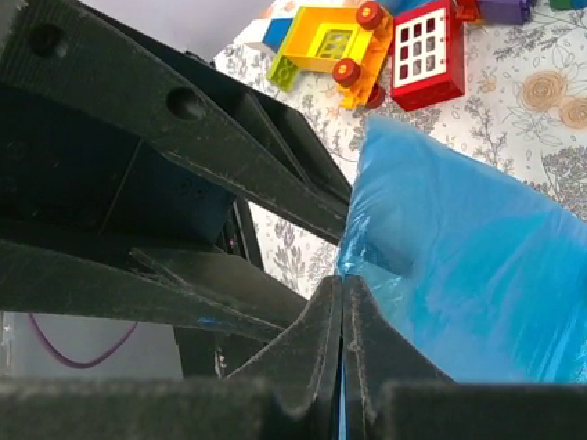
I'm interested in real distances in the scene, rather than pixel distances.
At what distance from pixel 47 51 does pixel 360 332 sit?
3.65 inches

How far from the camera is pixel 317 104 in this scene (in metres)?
0.63

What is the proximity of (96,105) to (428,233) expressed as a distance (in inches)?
4.23

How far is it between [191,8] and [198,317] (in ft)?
2.37

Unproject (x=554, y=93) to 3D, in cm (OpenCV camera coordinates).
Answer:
(22.2, -10.8, 44.1)

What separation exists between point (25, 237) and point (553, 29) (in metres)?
0.47

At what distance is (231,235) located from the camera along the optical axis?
2.151 feet

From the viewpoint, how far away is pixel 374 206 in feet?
0.53

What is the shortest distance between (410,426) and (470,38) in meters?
0.55

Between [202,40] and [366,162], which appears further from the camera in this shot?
[202,40]

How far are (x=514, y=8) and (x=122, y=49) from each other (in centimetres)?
42.7

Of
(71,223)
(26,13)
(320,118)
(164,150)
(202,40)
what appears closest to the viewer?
(26,13)

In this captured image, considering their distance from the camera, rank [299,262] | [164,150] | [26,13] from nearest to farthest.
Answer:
[26,13] → [164,150] → [299,262]

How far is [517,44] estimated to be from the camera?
478 mm

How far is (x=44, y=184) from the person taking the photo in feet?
0.51

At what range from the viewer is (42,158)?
0.498ft

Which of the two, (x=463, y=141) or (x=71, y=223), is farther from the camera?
(x=463, y=141)

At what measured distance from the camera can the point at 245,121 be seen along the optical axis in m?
0.18

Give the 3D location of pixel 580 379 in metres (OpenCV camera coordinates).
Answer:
(0.197, 0.110, 0.354)

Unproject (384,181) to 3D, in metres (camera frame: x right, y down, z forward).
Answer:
(0.028, -0.012, 0.165)

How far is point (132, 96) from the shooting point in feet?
0.45

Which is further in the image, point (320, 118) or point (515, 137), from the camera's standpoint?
point (320, 118)

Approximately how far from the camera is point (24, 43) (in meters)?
0.12
